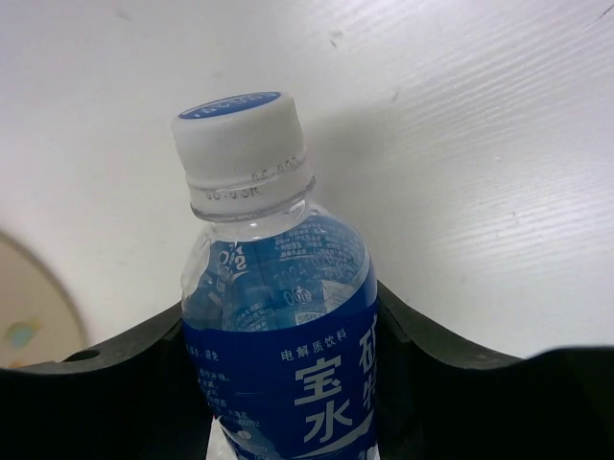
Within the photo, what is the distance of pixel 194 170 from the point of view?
0.290 ft

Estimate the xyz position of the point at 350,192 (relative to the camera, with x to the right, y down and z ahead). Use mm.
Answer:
(25, -24, 226)

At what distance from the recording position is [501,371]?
4.1 cm

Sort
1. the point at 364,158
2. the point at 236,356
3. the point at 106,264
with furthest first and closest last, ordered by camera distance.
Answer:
the point at 106,264 > the point at 364,158 > the point at 236,356

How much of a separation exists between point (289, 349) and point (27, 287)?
0.937 ft

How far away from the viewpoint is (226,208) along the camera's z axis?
0.09 metres

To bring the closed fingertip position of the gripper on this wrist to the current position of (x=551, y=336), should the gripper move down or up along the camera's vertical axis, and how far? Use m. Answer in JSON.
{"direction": "down", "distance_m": 0.047}

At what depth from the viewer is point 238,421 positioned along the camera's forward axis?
0.09 m

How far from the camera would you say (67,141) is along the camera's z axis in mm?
256

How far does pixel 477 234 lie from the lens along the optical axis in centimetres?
22.0

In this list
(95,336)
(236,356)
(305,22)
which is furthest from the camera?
(95,336)

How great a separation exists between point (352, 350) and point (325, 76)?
0.16 m

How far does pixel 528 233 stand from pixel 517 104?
0.07m

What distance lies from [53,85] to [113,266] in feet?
0.44

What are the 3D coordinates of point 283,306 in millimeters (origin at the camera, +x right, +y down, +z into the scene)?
(-6, 16, 85)

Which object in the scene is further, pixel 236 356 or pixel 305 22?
pixel 305 22

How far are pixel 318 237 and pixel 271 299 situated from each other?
2.2cm

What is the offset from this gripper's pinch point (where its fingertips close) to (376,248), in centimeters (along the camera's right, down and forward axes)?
(4.8, -0.9, 8.9)

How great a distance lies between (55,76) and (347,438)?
268 millimetres

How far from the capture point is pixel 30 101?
0.25 m

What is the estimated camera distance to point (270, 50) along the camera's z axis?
20.2 centimetres

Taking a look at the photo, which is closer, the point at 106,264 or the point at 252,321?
the point at 252,321

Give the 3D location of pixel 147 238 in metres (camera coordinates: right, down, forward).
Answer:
(-0.118, 0.004, 0.276)

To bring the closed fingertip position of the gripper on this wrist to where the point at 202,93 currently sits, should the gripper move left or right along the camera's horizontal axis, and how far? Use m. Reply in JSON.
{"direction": "left", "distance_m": 0.057}

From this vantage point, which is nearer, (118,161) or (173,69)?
(173,69)

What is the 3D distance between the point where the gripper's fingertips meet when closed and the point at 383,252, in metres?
0.10

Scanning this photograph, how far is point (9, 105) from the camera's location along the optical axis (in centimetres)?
25.4
